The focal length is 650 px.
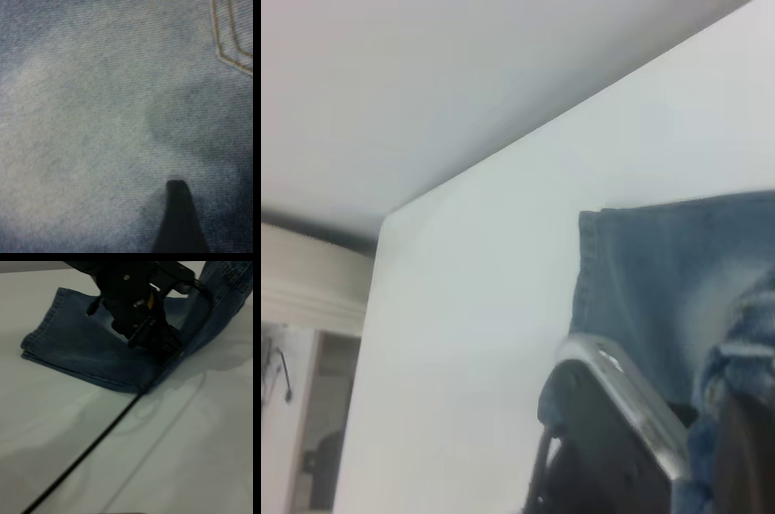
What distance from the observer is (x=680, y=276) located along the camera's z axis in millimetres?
426

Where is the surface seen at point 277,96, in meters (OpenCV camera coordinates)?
(-0.253, -0.170, 0.699)

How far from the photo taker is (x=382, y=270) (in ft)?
3.18

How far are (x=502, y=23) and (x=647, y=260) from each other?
0.823 ft

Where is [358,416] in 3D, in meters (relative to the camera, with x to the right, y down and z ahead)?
(-0.230, 0.230, 0.943)

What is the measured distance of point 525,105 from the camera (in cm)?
67.8

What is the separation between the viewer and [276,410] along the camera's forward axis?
1.83m

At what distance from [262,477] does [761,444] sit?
1.97 m

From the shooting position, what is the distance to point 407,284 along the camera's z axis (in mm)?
877

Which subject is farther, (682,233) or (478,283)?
(478,283)

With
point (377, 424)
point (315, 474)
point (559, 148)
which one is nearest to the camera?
point (559, 148)

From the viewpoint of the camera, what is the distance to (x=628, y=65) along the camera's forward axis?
0.60 meters

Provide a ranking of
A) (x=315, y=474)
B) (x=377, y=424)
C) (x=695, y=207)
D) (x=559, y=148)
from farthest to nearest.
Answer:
1. (x=315, y=474)
2. (x=377, y=424)
3. (x=559, y=148)
4. (x=695, y=207)

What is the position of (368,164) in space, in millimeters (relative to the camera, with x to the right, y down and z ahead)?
(-190, -118, 838)

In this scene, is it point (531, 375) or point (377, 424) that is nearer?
point (531, 375)

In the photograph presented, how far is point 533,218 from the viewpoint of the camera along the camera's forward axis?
62.3cm

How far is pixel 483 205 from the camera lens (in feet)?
2.37

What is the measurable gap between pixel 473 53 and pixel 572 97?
0.11m

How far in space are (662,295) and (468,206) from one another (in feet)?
1.19

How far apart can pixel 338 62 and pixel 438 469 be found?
426 millimetres

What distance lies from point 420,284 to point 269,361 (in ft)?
4.29

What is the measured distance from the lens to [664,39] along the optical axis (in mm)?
560

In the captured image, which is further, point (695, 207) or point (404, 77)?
point (404, 77)
